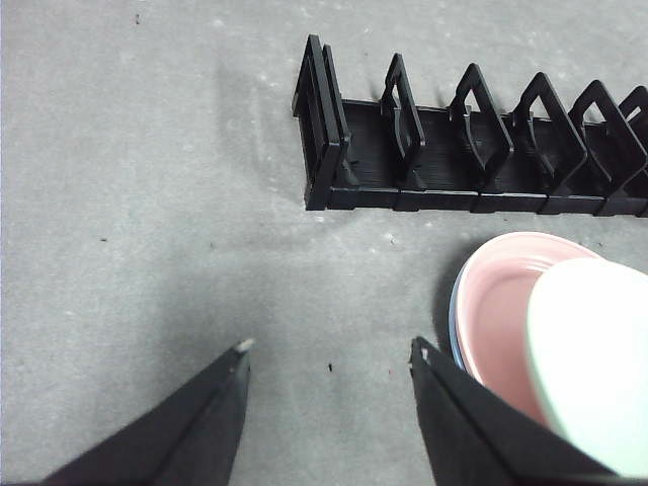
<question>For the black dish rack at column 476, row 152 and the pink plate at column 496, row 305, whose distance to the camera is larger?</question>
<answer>The black dish rack is further away.</answer>
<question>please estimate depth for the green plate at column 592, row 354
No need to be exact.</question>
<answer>I'd estimate 31 cm.</answer>
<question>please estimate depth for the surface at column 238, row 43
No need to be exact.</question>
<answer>46 cm.</answer>
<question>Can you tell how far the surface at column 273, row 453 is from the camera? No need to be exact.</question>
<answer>I'd estimate 28 cm.</answer>
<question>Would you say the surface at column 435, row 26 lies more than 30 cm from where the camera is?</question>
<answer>Yes</answer>
